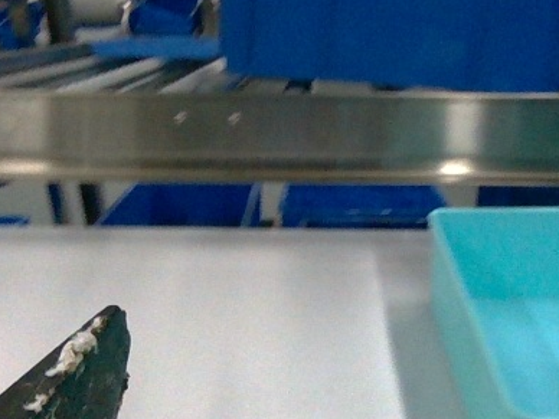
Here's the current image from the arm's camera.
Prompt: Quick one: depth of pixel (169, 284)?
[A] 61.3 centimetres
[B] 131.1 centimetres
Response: [A] 61.3 centimetres

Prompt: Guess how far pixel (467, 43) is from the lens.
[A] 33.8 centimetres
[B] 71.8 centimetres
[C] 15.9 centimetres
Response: [B] 71.8 centimetres

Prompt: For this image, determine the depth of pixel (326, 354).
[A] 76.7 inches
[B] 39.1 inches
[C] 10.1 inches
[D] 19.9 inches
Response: [D] 19.9 inches

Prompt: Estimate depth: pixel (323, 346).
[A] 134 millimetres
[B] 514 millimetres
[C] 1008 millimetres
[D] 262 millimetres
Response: [B] 514 millimetres

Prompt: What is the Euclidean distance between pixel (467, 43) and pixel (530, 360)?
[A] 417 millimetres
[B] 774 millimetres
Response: [A] 417 millimetres

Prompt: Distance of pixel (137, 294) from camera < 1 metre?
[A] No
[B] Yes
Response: [B] Yes

